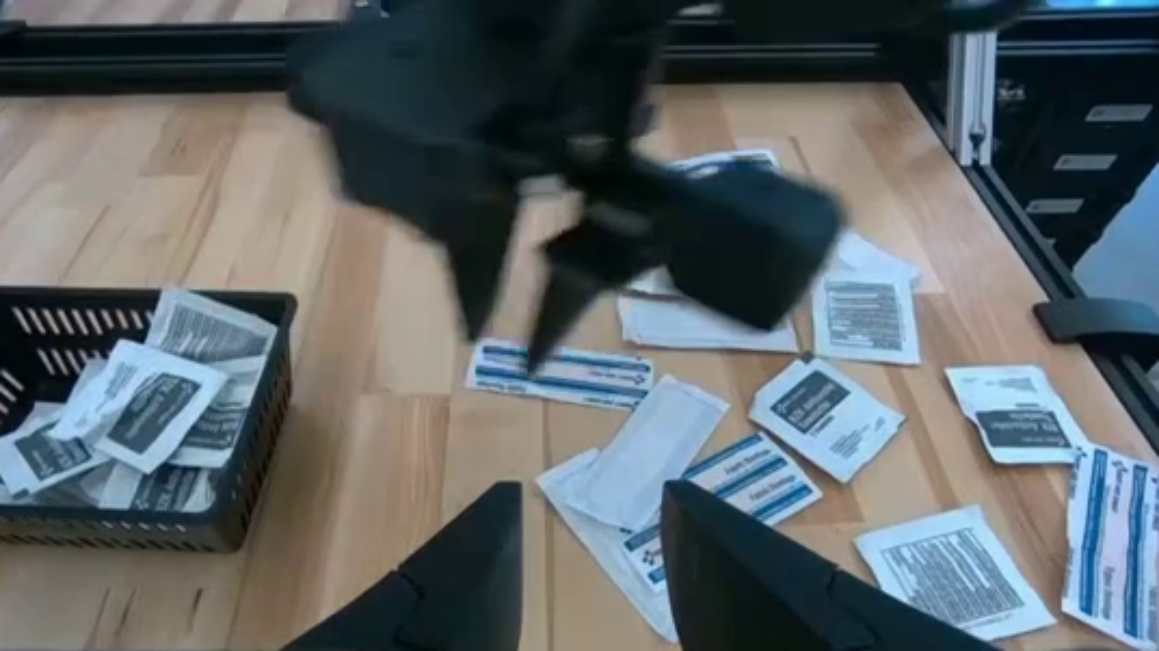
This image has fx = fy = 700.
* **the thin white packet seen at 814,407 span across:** 5.6 cm
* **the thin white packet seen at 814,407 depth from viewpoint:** 32.6 cm
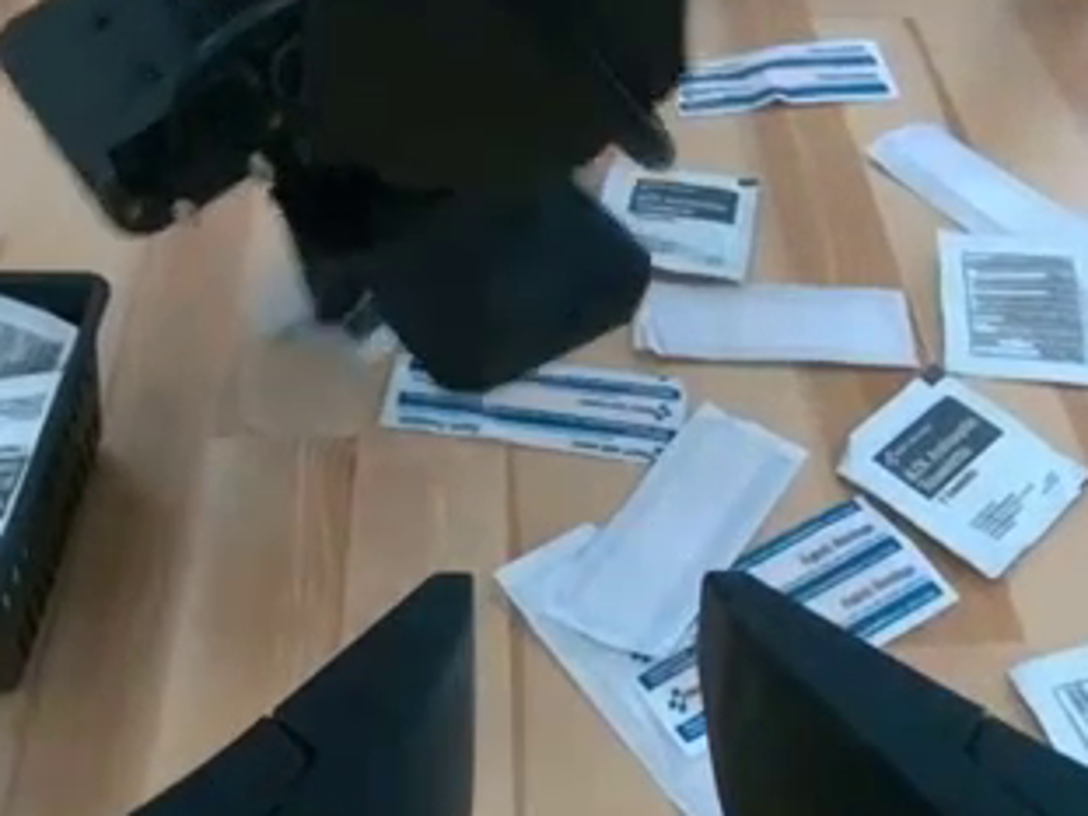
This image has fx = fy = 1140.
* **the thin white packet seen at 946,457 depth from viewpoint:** 32.7 cm
